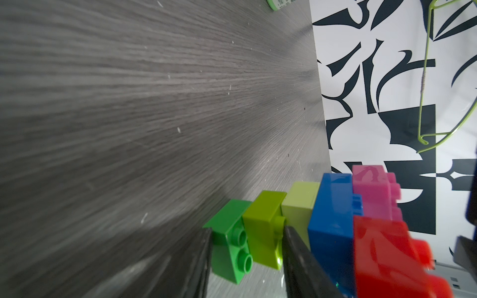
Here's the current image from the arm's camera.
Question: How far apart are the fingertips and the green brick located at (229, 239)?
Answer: approximately 2 centimeters

